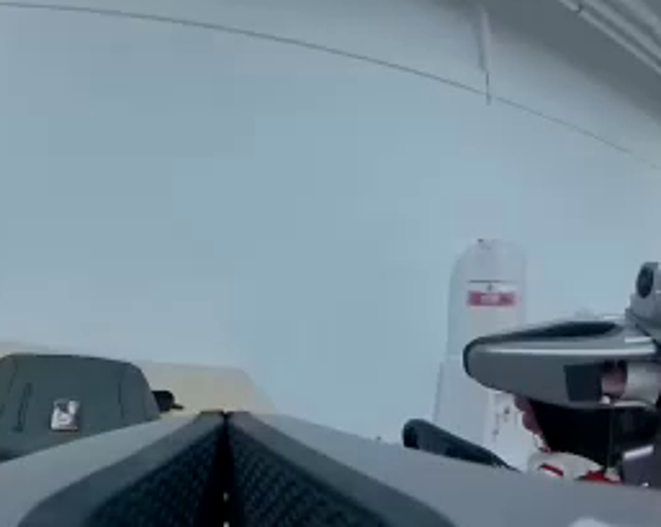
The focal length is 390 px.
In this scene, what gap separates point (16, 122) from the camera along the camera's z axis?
3.405 feet

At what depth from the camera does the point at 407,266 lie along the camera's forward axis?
5.453 ft

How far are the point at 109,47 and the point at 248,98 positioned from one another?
0.591 m

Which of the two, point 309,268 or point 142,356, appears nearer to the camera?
point 142,356

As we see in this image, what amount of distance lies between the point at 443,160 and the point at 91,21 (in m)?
1.628

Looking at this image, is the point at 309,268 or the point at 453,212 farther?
the point at 453,212

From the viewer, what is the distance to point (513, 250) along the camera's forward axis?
1606mm

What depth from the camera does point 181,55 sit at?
51.24 inches

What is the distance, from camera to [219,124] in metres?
1.355

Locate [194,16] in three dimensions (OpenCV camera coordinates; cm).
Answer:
(-50.6, -101.3, 132.6)

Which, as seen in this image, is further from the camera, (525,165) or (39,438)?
(525,165)

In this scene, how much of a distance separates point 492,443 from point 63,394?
4.799 feet

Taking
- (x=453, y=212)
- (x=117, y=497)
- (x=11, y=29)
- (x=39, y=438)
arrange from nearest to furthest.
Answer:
(x=117, y=497)
(x=39, y=438)
(x=11, y=29)
(x=453, y=212)

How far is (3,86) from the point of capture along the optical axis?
1.012 metres

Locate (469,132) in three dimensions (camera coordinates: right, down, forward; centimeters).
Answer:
(69.0, -61.7, 185.9)

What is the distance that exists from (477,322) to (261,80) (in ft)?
4.263

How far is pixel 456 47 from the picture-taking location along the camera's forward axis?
188.3cm

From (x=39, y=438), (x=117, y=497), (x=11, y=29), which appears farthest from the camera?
(x=11, y=29)

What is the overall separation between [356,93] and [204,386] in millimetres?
1307

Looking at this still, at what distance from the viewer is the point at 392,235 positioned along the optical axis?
1637mm

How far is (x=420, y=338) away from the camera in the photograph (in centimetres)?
167.5

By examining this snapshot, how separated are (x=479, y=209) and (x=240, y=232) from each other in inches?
44.79

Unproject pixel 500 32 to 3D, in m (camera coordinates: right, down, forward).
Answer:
(1.042, -1.287, 2.050)
